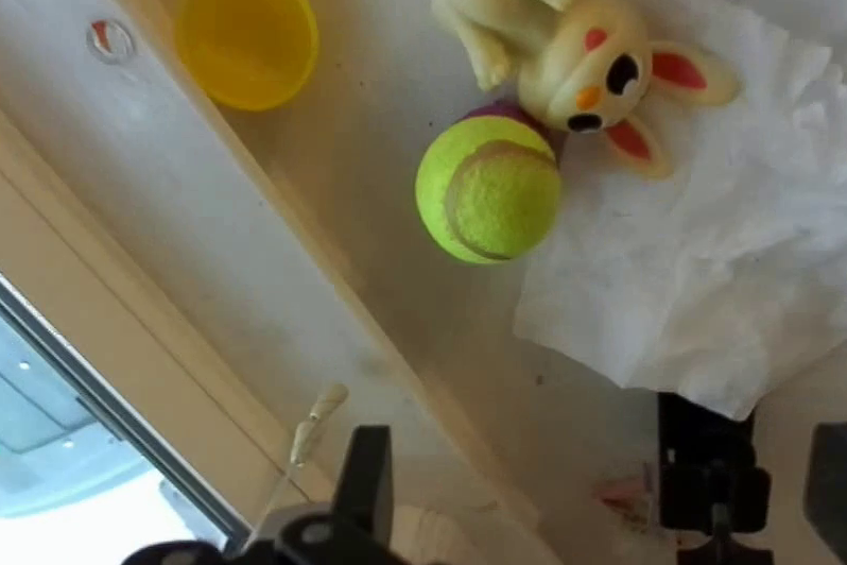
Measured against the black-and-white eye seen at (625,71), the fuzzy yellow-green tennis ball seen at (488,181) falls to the left in the image.
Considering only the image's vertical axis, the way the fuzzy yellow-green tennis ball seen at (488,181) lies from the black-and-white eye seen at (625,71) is down.
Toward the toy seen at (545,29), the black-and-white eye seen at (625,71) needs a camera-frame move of 3.3 cm to the left, 1.3 cm up and 0.9 cm back.
